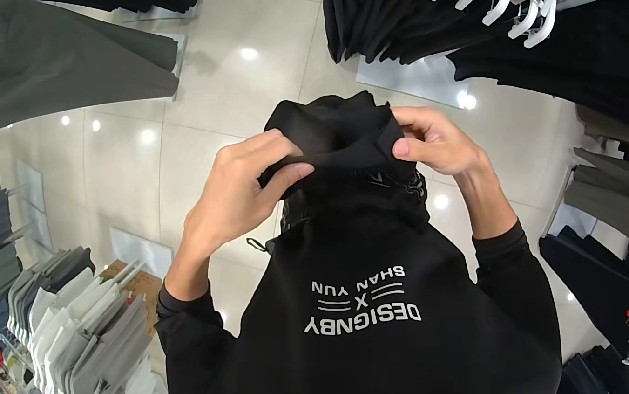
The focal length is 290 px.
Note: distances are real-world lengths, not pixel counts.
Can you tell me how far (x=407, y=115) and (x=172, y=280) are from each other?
13.48 inches

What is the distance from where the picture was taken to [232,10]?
1289 millimetres

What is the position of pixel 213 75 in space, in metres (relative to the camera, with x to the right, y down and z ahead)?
(-0.576, -0.678, 1.436)

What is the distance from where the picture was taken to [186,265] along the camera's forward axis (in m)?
0.295

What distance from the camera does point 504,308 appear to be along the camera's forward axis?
0.245m

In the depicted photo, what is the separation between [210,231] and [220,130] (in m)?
1.406

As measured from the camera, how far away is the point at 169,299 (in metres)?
0.348

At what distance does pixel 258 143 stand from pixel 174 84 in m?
1.218

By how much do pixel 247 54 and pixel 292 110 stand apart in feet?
4.075

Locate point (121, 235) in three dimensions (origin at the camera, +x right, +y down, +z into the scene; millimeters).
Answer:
(-1435, 299, 1759)

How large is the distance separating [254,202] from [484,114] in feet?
5.094

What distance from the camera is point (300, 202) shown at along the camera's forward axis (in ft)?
1.747

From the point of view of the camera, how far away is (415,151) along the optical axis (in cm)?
25.7

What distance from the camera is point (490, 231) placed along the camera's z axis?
1.191 feet

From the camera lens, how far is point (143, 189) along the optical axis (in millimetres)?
1626

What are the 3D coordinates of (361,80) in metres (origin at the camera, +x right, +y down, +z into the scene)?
(0.232, -0.580, 1.329)

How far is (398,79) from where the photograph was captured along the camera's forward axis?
130.9 centimetres
